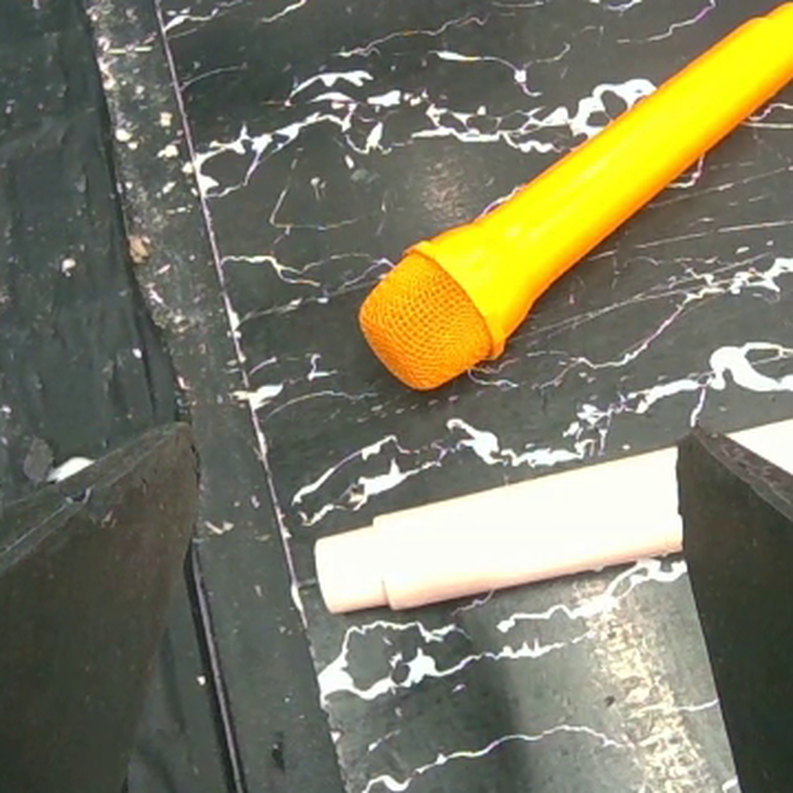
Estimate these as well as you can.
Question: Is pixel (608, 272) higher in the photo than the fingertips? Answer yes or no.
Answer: yes

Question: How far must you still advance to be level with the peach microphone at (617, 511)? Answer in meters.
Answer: 0.055 m

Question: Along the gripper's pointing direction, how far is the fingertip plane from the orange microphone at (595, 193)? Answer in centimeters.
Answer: 16.6 cm

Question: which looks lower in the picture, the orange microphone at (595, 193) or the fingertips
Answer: the fingertips

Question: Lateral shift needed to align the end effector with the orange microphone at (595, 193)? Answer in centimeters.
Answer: right: 5.8 cm

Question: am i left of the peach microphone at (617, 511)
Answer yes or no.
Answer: yes

